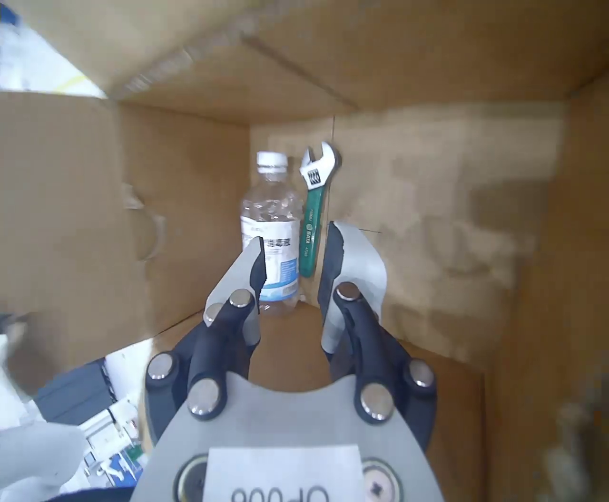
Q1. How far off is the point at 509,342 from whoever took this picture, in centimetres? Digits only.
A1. 15.8

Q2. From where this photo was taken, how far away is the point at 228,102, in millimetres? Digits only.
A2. 181

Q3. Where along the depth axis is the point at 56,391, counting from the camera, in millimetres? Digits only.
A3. 3465

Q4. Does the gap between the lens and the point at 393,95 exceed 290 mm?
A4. no

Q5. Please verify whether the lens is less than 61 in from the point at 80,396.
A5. no

